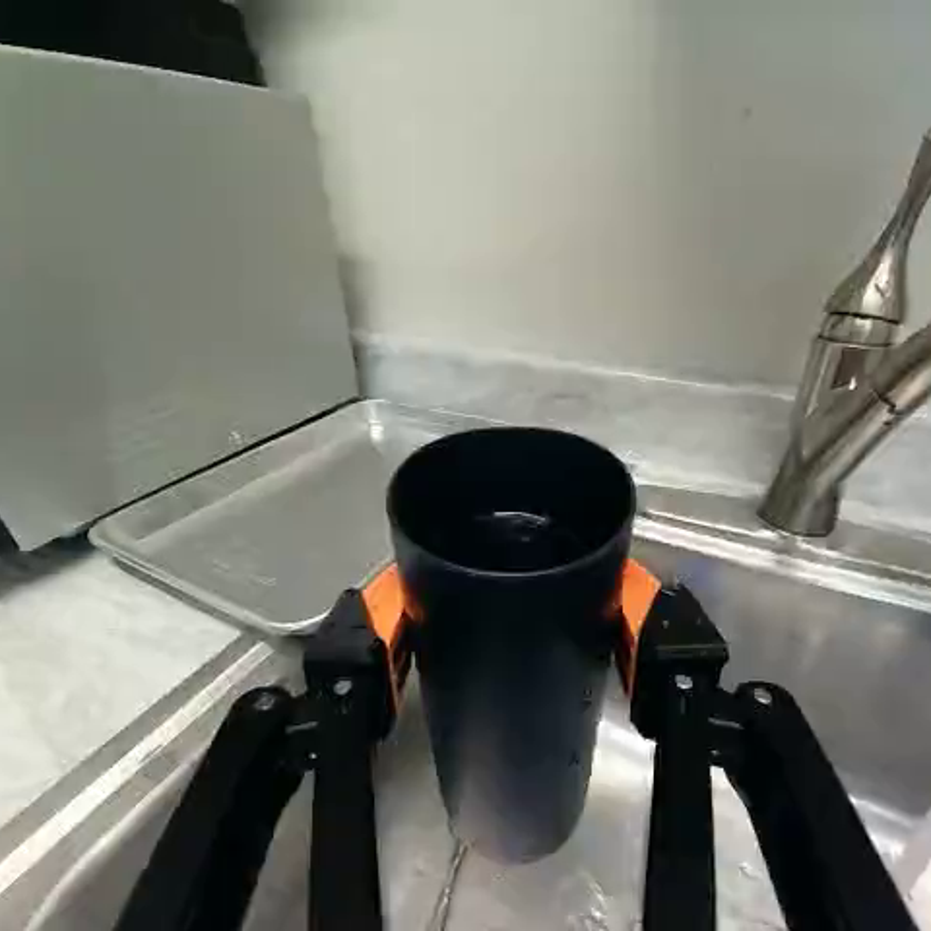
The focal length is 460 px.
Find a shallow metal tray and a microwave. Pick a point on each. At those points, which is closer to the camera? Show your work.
Shallow metal tray: at (268, 534), depth: about 38.7 cm
Microwave: at (125, 272), depth: about 32.9 cm
Comparison: 32.9 < 38.7
Closer to the camera: microwave
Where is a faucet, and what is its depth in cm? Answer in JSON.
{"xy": [825, 429], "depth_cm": 30.6}
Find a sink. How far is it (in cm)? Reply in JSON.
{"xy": [782, 650], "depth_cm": 36.8}
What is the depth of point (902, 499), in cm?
40.3
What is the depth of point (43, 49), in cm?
27.7
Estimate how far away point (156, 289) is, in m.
0.352
